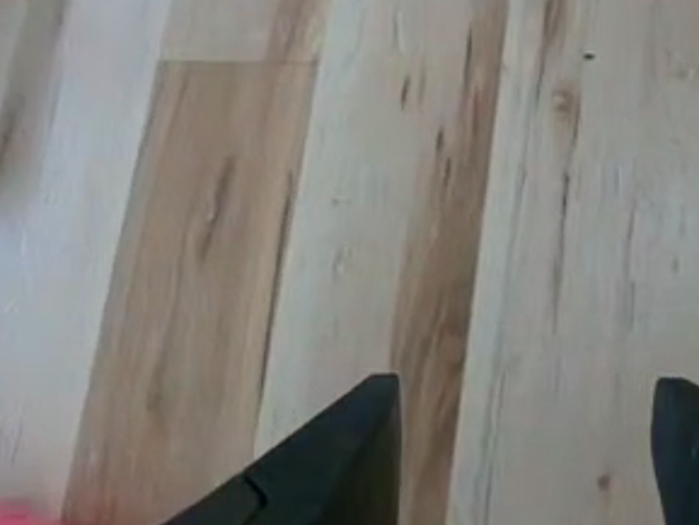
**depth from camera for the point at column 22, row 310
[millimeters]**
203 mm

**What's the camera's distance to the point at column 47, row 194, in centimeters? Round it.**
21 cm

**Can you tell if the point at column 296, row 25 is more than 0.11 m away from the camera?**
Yes

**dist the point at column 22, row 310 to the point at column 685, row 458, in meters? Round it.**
0.17 m

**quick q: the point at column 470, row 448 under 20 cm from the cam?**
Yes

